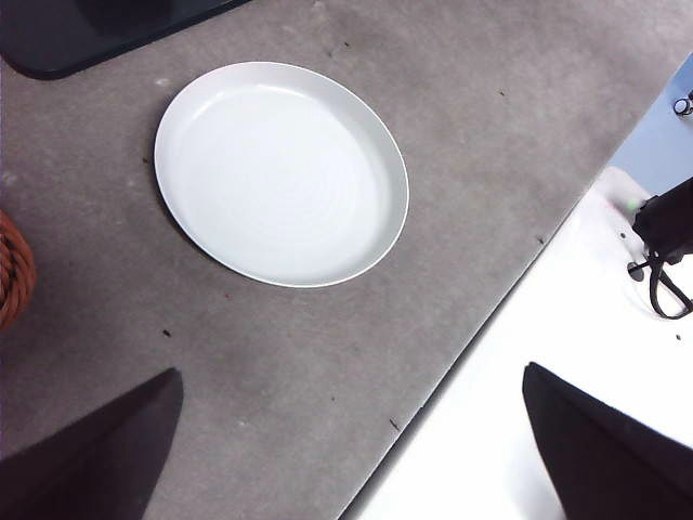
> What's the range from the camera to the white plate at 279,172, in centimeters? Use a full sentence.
As far as I can tell, the white plate at 279,172 is 36.9 centimeters from the camera.
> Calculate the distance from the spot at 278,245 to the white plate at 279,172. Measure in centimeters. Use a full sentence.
The distance from the spot at 278,245 to the white plate at 279,172 is 5.9 centimeters.
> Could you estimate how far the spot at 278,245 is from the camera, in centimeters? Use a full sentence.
As far as I can tell, the spot at 278,245 is 34.7 centimeters from the camera.
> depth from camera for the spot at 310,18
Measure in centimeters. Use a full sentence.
The spot at 310,18 has a depth from the camera of 44.5 centimeters.
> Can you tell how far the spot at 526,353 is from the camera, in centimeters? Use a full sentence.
The range from the camera to the spot at 526,353 is 39.1 centimeters.
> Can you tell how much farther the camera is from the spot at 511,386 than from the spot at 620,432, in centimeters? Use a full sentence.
From the camera, the spot at 511,386 is more distant than the spot at 620,432 by 28.8 centimeters.
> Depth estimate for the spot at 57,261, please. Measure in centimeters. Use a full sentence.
The camera sees the spot at 57,261 at a depth of 29.6 centimeters.
